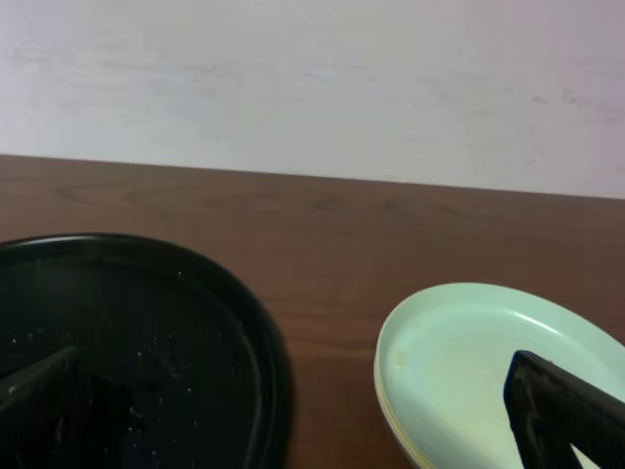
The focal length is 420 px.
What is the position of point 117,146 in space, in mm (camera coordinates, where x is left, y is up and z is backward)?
(280, 127, -593)

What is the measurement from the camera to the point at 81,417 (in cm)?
9.1

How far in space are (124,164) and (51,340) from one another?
353 millimetres

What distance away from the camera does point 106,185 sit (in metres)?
0.54

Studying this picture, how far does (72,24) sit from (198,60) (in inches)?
6.47

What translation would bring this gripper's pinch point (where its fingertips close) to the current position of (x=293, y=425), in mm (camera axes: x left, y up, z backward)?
(7, -88, -176)

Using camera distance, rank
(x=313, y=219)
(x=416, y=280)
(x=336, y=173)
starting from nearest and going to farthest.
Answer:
(x=416, y=280), (x=313, y=219), (x=336, y=173)

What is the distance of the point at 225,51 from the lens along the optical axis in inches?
20.69

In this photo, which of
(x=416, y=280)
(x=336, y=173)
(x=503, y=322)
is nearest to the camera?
(x=503, y=322)

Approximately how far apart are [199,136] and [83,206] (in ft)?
0.59

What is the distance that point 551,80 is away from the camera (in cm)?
54.8

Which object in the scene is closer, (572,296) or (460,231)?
(572,296)

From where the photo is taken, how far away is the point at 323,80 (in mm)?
543

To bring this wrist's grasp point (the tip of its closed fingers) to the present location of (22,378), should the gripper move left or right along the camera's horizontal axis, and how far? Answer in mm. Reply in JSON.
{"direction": "left", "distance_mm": 48}

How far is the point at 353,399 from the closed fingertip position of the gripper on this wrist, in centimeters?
21.4

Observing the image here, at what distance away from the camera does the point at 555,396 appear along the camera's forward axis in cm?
8.1

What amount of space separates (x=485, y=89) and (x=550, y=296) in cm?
28.3

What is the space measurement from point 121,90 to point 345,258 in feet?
1.25

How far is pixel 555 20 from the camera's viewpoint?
51.3 centimetres

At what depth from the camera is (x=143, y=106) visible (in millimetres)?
562

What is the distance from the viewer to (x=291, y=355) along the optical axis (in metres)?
0.32

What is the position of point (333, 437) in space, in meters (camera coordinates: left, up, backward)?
(-0.013, -0.127, -0.265)

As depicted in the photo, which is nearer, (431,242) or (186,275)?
(186,275)

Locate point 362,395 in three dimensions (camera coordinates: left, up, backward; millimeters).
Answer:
(-34, -111, -295)

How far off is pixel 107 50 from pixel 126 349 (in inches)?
16.17

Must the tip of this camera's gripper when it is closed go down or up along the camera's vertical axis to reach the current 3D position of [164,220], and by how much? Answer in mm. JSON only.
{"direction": "up", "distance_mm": 50}

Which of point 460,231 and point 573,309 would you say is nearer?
point 573,309
